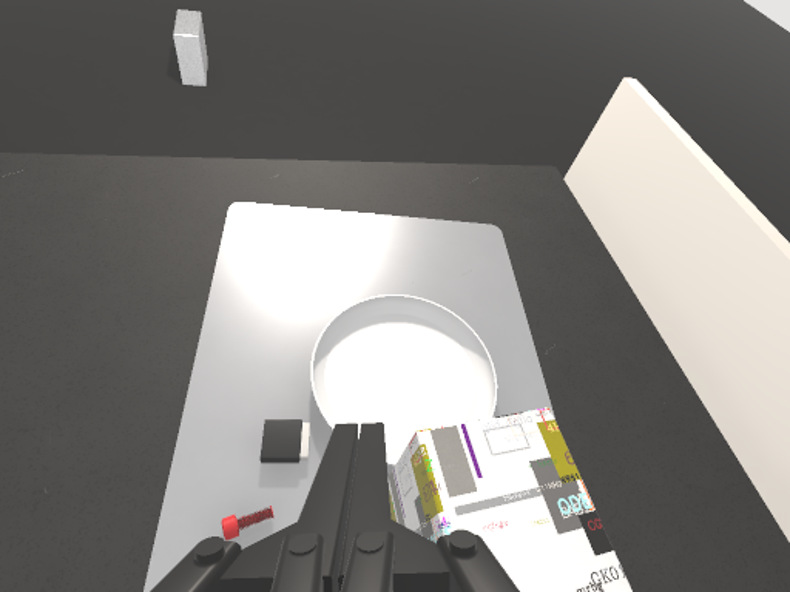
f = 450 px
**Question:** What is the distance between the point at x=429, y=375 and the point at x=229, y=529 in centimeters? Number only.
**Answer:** 21

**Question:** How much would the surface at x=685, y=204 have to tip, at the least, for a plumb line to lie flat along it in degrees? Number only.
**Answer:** 0

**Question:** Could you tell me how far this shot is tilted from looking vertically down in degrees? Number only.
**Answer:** 38

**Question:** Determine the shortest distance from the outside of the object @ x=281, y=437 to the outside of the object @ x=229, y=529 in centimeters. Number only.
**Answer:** 3

